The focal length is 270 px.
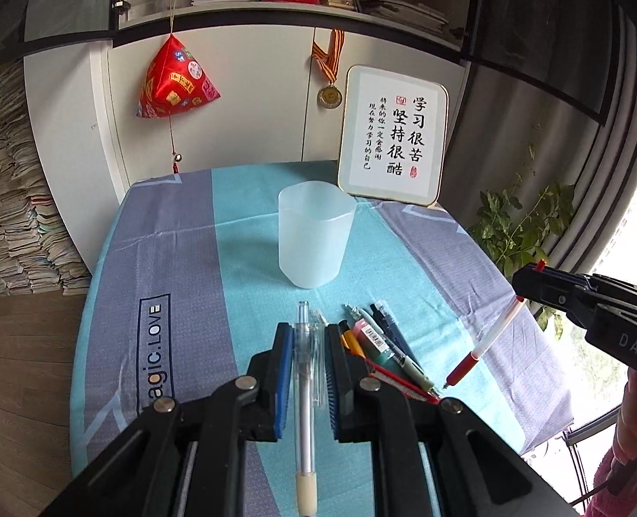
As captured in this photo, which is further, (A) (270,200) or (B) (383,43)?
(B) (383,43)

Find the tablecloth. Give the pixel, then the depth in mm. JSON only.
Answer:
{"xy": [188, 250], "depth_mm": 318}

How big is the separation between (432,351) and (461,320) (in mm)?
64

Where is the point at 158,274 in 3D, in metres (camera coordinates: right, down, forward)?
(-0.194, 0.019, 0.283)

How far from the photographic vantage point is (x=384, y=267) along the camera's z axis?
34.0cm

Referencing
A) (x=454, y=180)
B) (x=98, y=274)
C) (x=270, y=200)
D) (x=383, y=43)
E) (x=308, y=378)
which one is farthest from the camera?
(x=454, y=180)

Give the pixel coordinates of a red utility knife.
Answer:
(397, 379)

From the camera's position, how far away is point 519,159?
61.0 centimetres

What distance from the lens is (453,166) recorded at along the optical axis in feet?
2.985

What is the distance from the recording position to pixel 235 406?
0.066m

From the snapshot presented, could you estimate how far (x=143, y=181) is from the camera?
0.434 meters

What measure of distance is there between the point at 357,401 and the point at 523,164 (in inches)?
34.26

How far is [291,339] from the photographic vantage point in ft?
0.368

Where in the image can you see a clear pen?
[304, 398]

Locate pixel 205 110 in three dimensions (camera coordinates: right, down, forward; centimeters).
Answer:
(-28.3, -37.7, 56.0)

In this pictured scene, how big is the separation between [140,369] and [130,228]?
0.765 feet

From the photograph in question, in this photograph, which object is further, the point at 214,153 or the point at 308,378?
the point at 214,153

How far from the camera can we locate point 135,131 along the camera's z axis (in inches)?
20.60

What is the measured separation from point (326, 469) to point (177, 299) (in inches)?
8.93

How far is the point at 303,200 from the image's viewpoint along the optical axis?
0.283 m
